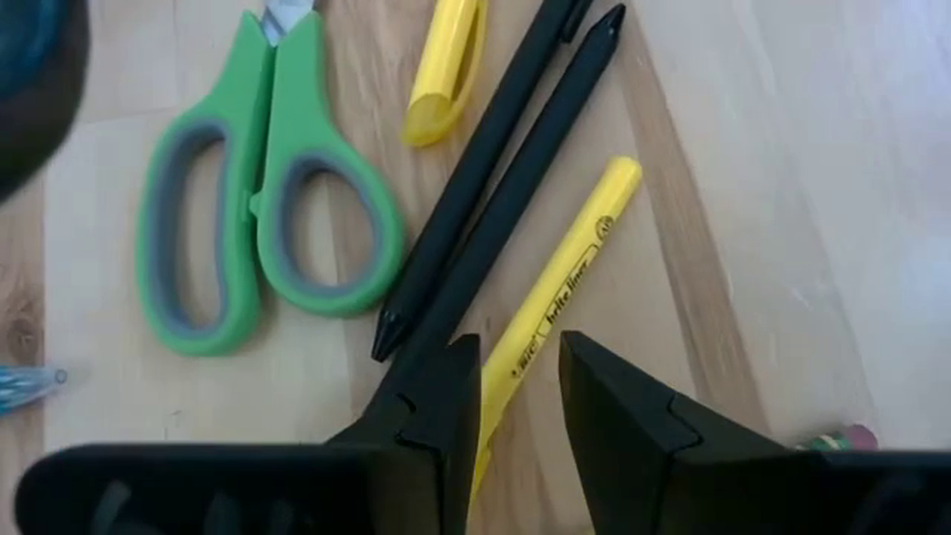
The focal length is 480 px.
Query: how far is the hand from the yellow pen seen at column 456, row 27 at the finger tips
Result: 9.7 centimetres
Query: alignment move for the black pen seen at column 443, row 237?
Result: 2.0 centimetres to the left / 2.0 centimetres up
Query: How would the gripper need to translate, in its own coordinates, for its tips to touch the blue pen seen at column 27, row 381?
Result: 13.9 centimetres to the left / 2.0 centimetres down / 2.0 centimetres forward
Query: What's the forward offset of the black pen seen at column 443, row 237 from the fingertips along the tool axis?
Result: 2.9 centimetres
